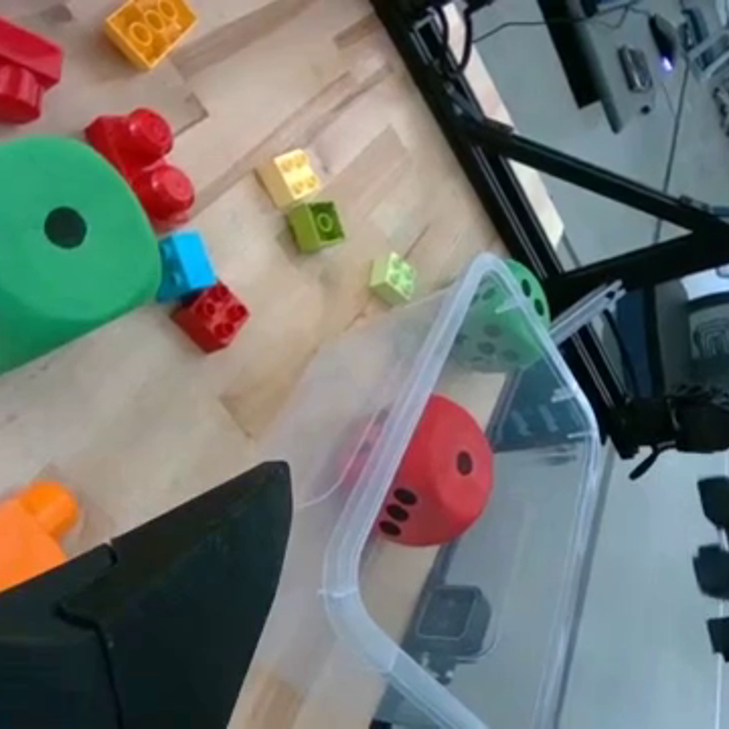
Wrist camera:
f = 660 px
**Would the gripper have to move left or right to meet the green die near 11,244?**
Left.

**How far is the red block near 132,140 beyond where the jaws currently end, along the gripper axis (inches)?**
Around 10.8 in.

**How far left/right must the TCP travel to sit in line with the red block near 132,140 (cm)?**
Left by 18.5 cm.

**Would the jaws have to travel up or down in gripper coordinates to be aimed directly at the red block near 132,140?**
Up.

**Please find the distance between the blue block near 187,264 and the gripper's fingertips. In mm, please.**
Around 307 mm.

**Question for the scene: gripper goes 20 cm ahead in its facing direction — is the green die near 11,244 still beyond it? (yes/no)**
No.

